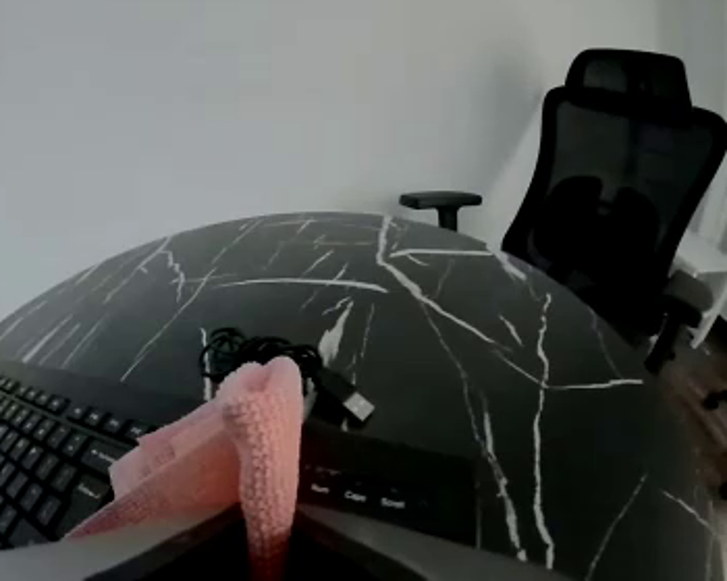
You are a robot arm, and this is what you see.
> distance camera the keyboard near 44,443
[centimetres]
10.7cm
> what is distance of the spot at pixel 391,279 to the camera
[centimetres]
28.6cm
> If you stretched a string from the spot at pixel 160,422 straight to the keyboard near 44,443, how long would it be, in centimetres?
8.6cm
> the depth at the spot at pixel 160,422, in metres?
0.126m
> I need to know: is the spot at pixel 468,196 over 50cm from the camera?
yes
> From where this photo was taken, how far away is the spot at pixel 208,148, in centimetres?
65.7cm
